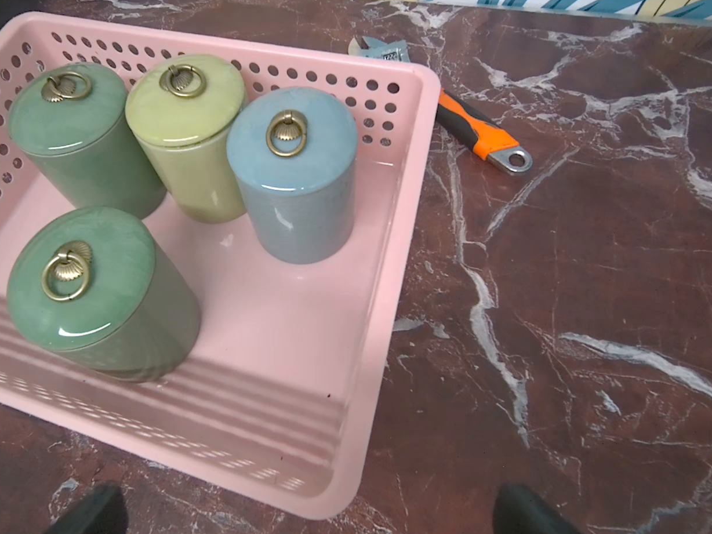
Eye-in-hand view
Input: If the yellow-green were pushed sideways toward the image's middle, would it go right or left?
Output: right
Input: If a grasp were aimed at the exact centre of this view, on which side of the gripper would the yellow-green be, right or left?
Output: left
